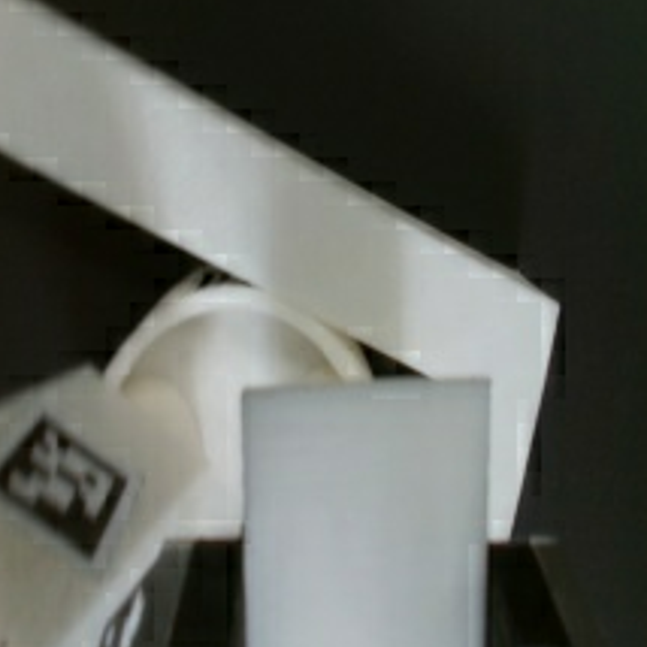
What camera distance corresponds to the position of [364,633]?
0.076 metres

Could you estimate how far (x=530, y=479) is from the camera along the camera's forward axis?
0.542 feet

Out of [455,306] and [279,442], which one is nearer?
[279,442]

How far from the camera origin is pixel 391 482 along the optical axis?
0.244 feet

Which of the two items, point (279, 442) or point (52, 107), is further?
point (52, 107)

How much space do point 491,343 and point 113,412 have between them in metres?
0.102

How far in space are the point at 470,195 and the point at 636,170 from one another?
0.054 metres

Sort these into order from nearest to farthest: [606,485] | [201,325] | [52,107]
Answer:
1. [52,107]
2. [201,325]
3. [606,485]

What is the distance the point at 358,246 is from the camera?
0.400 ft

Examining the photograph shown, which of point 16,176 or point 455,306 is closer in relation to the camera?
point 455,306

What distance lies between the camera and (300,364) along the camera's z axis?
14.8 centimetres

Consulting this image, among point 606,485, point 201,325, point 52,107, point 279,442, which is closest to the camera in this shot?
point 279,442

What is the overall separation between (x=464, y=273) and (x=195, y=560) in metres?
0.078

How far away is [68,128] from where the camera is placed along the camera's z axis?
0.116m

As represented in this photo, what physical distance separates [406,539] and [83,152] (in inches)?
3.65

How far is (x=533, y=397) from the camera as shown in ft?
0.424

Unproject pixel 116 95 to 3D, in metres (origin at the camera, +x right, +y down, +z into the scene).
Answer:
(-0.049, -0.031, 0.115)

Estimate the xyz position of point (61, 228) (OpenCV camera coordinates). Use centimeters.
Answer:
(-8.1, -1.7, 14.9)

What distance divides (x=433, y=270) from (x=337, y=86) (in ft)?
0.151

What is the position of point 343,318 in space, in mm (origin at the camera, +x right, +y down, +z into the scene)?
(5, -1, 124)

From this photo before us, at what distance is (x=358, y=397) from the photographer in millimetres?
74

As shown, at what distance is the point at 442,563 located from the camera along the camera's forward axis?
76mm

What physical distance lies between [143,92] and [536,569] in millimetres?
102
